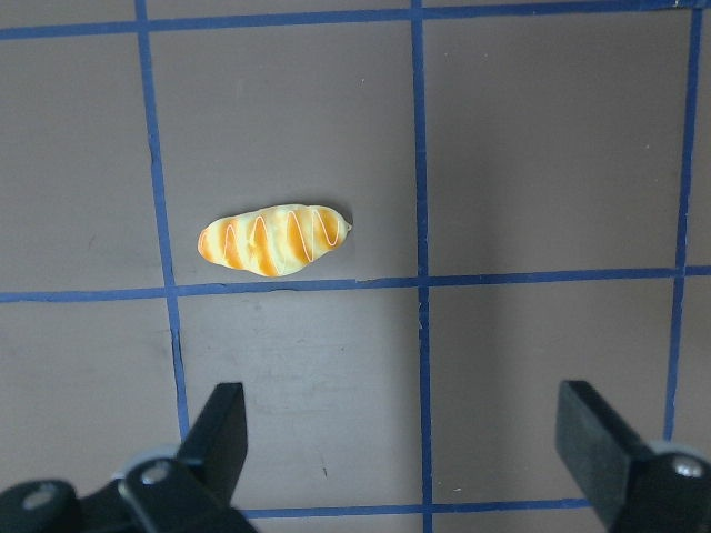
The camera is separated from the toy bread loaf at 276,239 by 45 centimeters.
From where the picture was taken, pixel 408,76 is about 46 centimeters away.
Relative to the camera, pixel 582,146 sits at a depth of 47 centimeters.
Straight-line distance, the toy bread loaf at 276,239 to pixel 280,152: 8 centimeters.
Pixel 18,311 lies at roughly 50 centimeters from the camera.
From the viewpoint of this photo, pixel 594,370 is 51 centimeters away.
Looking through the camera, pixel 507,474 is about 53 centimeters away.
Seen from the camera, pixel 503,310 lies at a depth of 50 centimeters.
